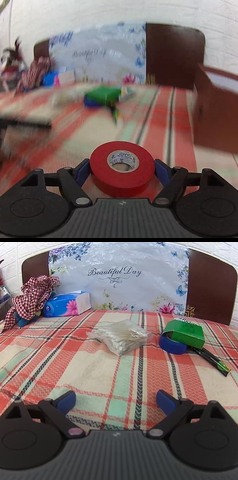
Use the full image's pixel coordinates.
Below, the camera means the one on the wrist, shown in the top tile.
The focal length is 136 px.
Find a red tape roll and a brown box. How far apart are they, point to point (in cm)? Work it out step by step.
Red tape roll: pixel (103, 176), depth ≈ 10.9 cm
Brown box: pixel (231, 113), depth ≈ 14.4 cm
Gap across the image ≈ 17.8 cm
Depth gap = 14.4 - 10.9 = 3.5 cm
Total distance = √(gap across the image² + depth gap²) = √(17.8² + 3.5²) = 18.1 cm
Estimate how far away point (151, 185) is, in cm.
13.9
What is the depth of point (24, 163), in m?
0.165
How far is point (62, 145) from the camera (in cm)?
20.8
